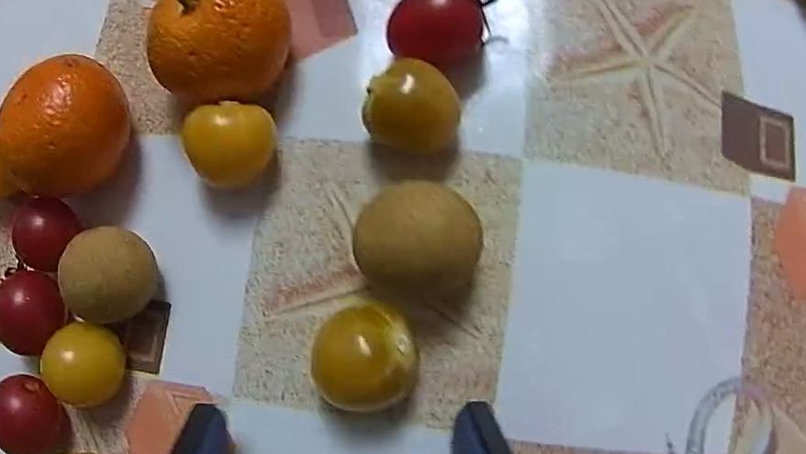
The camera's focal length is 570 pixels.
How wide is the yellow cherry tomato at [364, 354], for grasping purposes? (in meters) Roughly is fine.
0.02 meters
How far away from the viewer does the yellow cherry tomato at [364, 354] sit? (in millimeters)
112 millimeters
